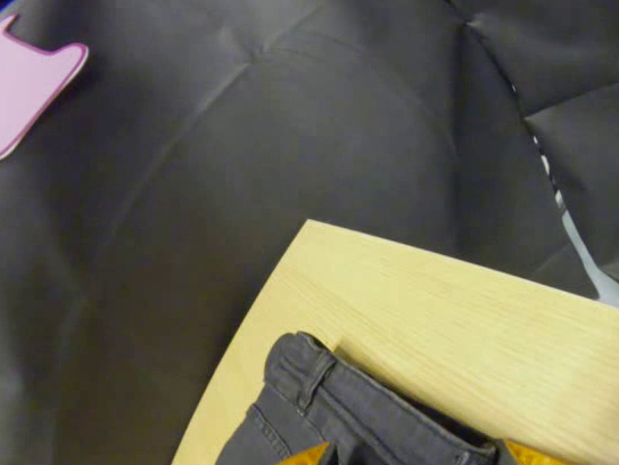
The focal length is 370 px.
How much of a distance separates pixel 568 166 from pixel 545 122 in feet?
0.372

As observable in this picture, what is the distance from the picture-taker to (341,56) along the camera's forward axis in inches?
16.24

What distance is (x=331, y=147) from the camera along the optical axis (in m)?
0.425

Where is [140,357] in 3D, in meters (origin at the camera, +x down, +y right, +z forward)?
(0.143, -0.201, 0.365)

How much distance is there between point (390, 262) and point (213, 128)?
0.868ft

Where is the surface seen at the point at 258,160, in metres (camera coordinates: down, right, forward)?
(-0.091, -0.059, 0.401)

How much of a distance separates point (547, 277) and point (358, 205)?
56.4 cm

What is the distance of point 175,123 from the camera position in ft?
1.196

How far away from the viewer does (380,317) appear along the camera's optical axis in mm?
212

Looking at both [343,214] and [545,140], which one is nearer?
[343,214]

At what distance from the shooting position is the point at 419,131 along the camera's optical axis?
452 mm

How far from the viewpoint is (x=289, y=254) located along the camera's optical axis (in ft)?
1.333

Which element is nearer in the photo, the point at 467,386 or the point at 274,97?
the point at 467,386

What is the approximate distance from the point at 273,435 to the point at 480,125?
1.707 feet

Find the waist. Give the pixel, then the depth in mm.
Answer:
[385, 427], 131 mm

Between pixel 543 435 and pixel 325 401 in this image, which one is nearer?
pixel 543 435

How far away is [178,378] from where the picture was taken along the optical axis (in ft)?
1.263

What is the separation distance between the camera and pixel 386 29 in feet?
1.390
